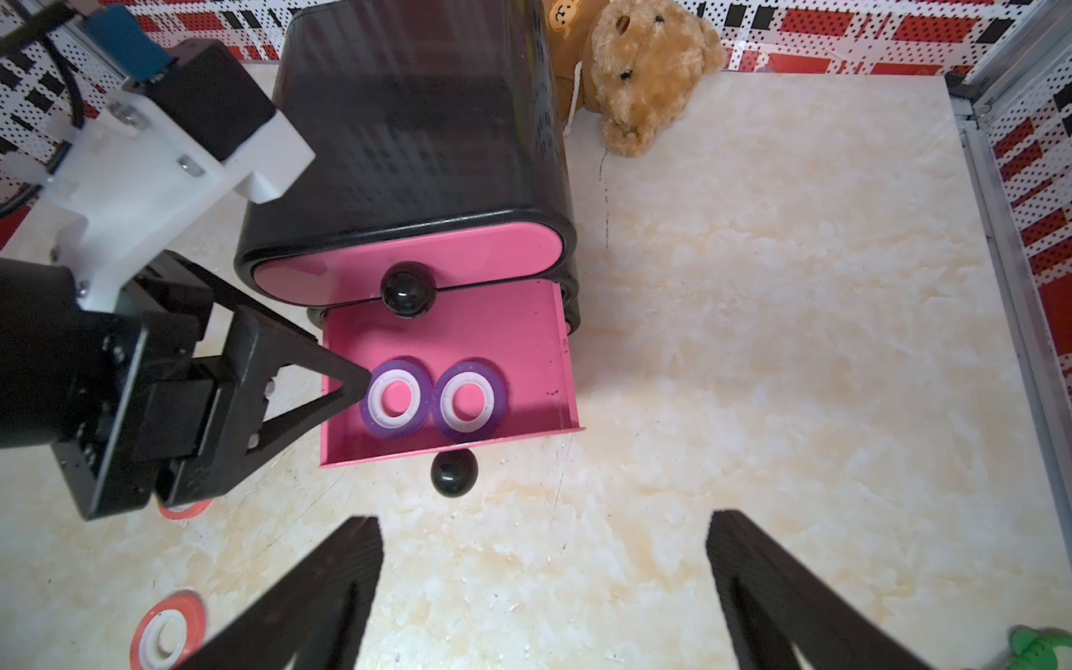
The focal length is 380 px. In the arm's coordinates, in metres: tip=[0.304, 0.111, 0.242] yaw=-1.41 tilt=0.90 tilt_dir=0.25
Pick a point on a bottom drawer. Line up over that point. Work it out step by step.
Bottom drawer: at (500, 326)
Going straight down, the gripper lands at: (569, 526)
Offset right in the image ≈ -0.043 m
Offset up in the image ≈ 0.120 m
Image right, in the arm's axes = (cos(yaw), sin(yaw)) = (cos(-1.41), sin(-1.41)) = (0.160, -0.987)
Image up, in the arm's axes = (-sin(yaw), cos(yaw)) = (0.987, 0.160)
Move = offset right · image right + offset up · image up = -0.043 · (0.160, -0.987) + 0.120 · (0.987, 0.160) = (0.112, 0.062) m
New position = tip + move = (0.304, 0.111) + (0.112, 0.062) = (0.416, 0.173) m
Distance to move = √(0.112² + 0.062²) = 0.128 m
Already lined up (within 0.02 m)? 0.128 ≥ 0.02, so no
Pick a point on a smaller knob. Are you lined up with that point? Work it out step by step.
Smaller knob: at (407, 287)
Going straight down, the gripper lands at: (569, 526)
Offset right in the image ≈ -0.081 m
Offset up in the image ≈ 0.111 m
Image right, in the arm's axes = (cos(yaw), sin(yaw)) = (cos(-1.41), sin(-1.41)) = (0.160, -0.987)
Image up, in the arm's axes = (-sin(yaw), cos(yaw)) = (0.987, 0.160)
Move = offset right · image right + offset up · image up = -0.081 · (0.160, -0.987) + 0.111 · (0.987, 0.160) = (0.097, 0.098) m
New position = tip + move = (0.304, 0.111) + (0.097, 0.098) = (0.401, 0.209) m
Distance to move = √(0.097² + 0.098²) = 0.138 m
Lined up (within 0.02 m)? 0.138 ≥ 0.02, so no
